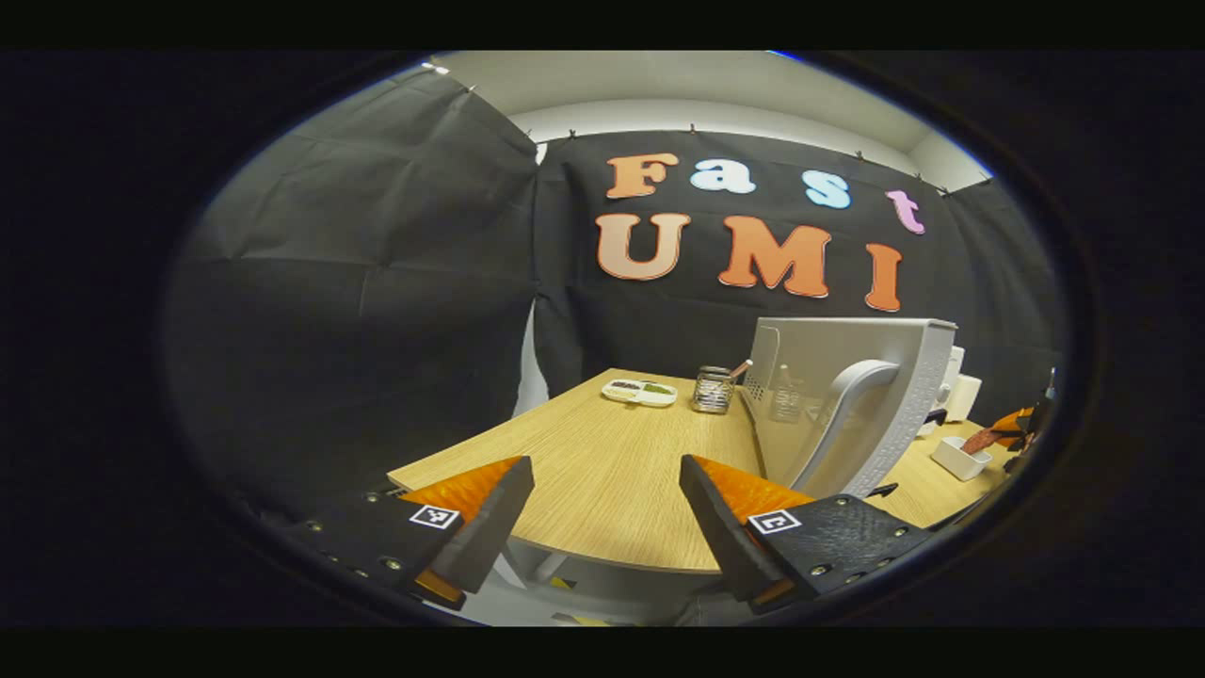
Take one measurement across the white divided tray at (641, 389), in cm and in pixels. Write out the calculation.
Real span ≈ 17.2 cm
Edges: (602, 387), (676, 397)
Apparent span = √((676 − 602)² + (397 − 387)²) = 75 px
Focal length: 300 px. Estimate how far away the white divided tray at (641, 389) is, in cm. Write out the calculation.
Depth = focal length × real span ÷ apparent span = 300 × 17.2 ÷ 75 = 68.8 cm
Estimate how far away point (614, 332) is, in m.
1.045
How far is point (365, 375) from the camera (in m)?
0.569
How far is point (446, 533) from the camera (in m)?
0.064
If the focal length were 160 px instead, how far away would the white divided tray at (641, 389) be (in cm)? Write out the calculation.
Depth = focal length × real span ÷ apparent span = 160 × 17.2 ÷ 75 = 36.7 cm
